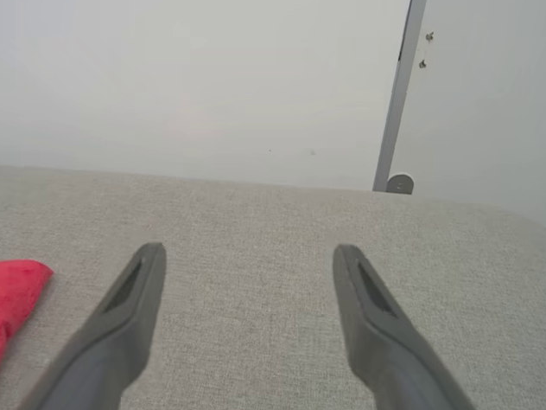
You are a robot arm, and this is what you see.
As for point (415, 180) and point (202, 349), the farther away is point (415, 180).
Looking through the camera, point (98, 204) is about 41.3 cm away.
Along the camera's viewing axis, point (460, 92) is 66.9 cm out.
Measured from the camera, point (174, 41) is 57.4 cm away.
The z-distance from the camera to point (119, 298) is 8.7 cm.
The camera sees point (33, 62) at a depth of 59.0 cm.
